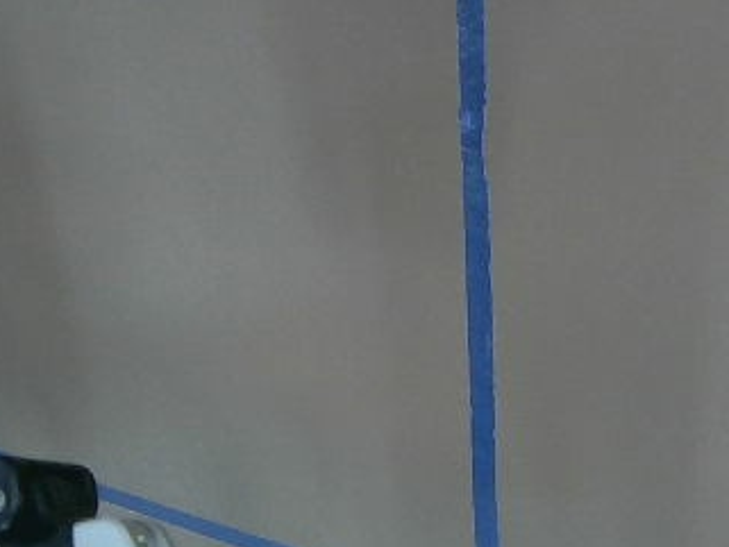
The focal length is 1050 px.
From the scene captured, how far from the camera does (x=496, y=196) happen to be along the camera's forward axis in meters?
0.34

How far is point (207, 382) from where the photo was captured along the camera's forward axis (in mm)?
451

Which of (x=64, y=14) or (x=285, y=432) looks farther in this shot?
(x=285, y=432)

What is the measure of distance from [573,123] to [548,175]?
0.02 metres

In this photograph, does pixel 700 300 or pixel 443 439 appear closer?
pixel 700 300

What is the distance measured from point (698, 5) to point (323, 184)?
145mm

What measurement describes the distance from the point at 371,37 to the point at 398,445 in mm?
159

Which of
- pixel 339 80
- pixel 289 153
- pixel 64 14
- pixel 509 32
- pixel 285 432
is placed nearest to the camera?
pixel 509 32

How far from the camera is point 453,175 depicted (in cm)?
34.8

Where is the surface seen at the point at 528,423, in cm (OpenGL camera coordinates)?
(5.8, -5.3, -37.3)

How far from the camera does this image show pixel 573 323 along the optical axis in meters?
0.35

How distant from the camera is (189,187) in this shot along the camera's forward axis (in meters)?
0.41

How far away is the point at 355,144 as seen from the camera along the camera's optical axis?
14.30 inches

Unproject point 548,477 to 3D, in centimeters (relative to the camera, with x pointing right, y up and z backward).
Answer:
(6.6, -7.3, -37.7)

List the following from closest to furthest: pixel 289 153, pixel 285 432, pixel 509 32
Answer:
1. pixel 509 32
2. pixel 289 153
3. pixel 285 432

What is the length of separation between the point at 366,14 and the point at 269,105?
0.06m

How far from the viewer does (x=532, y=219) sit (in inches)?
13.35

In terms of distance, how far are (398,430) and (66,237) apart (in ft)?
0.56

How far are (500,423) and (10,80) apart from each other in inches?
9.65

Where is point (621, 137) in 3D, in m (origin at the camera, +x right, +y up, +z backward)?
(0.077, 0.041, -0.313)

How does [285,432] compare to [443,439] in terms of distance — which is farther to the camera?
[285,432]

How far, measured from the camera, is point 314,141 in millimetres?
372

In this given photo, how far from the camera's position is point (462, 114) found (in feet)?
1.11
